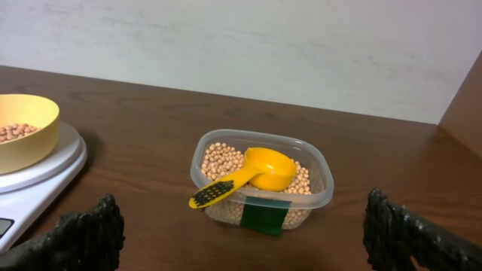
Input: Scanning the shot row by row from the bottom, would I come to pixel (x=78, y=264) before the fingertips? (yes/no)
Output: yes
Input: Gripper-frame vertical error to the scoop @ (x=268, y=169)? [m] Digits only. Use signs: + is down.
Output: 0.085
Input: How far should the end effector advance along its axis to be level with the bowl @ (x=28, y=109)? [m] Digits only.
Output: 0.223
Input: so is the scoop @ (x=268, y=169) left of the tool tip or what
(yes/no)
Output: no
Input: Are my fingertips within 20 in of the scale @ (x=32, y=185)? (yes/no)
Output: yes
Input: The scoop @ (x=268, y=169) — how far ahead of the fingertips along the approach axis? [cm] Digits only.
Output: 17.1
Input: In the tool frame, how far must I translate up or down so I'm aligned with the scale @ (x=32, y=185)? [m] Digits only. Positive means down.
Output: 0.093
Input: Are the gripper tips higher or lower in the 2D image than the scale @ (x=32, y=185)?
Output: lower
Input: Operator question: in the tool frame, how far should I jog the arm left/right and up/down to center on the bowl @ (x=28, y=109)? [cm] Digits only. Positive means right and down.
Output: [-27.2, 2.9]
